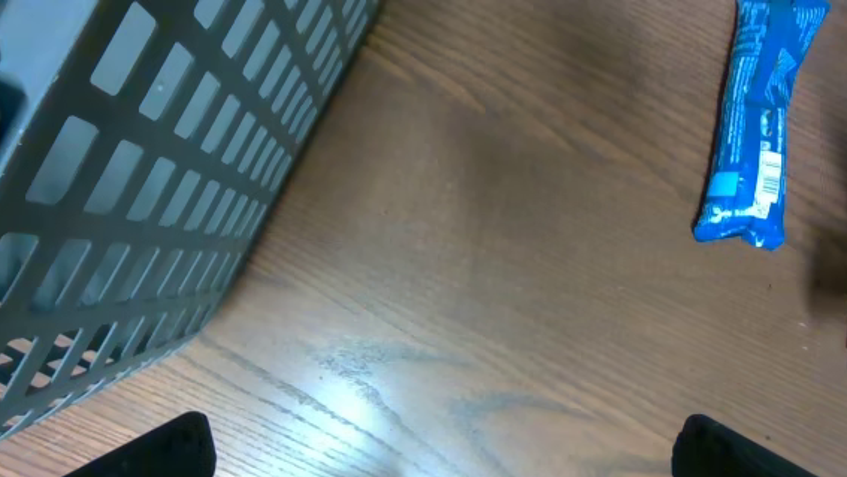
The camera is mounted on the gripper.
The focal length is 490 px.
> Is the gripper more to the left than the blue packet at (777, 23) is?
Yes
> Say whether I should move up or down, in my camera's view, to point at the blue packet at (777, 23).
Up
